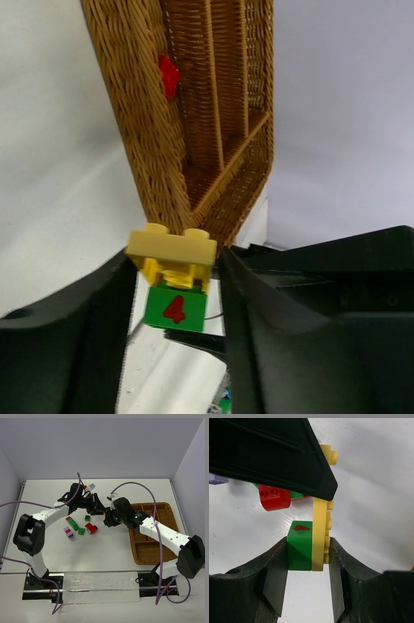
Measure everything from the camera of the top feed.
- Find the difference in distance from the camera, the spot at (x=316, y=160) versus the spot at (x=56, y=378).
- About 66.0 centimetres.
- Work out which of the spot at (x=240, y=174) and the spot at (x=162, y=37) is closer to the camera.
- The nearer one is the spot at (x=162, y=37).
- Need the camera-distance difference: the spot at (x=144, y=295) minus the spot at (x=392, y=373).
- Roughly 40.6 centimetres farther from the camera.
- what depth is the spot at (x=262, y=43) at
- It's roughly 48.8 centimetres from the lens.
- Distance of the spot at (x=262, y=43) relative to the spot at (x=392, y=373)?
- I'd say 52.5 centimetres.
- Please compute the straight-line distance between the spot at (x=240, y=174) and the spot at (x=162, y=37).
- It's about 30.8 centimetres.
